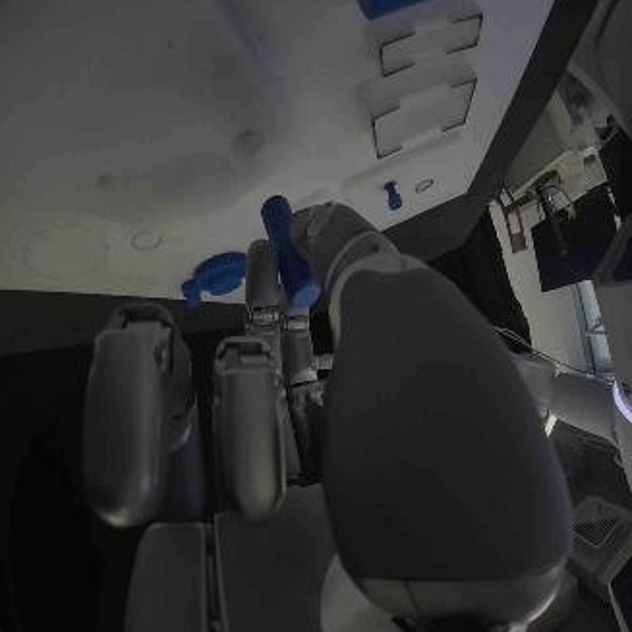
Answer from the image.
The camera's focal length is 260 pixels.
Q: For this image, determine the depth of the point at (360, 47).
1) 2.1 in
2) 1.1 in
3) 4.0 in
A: 3
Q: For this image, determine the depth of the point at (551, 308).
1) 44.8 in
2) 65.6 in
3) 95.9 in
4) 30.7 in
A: 3
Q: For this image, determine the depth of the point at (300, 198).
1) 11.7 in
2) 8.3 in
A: 2
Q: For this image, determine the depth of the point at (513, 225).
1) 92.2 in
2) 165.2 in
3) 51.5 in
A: 1
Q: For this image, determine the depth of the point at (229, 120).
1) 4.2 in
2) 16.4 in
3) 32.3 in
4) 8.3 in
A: 1
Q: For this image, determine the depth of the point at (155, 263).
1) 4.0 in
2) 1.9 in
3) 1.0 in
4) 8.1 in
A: 4
